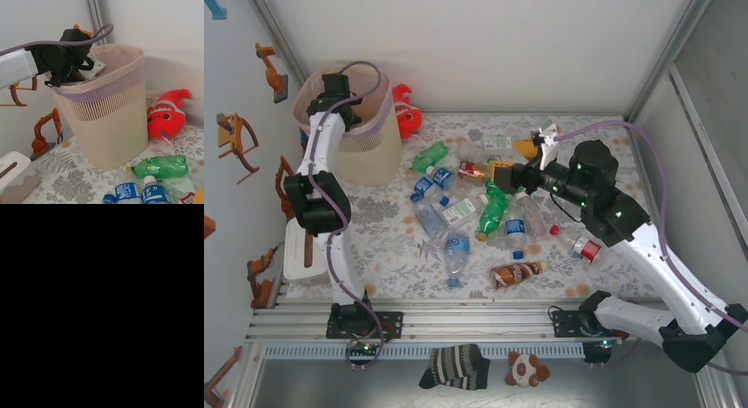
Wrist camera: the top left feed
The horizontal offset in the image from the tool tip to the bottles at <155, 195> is 5.1 in to the right.
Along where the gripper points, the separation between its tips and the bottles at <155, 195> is 11.0 in.
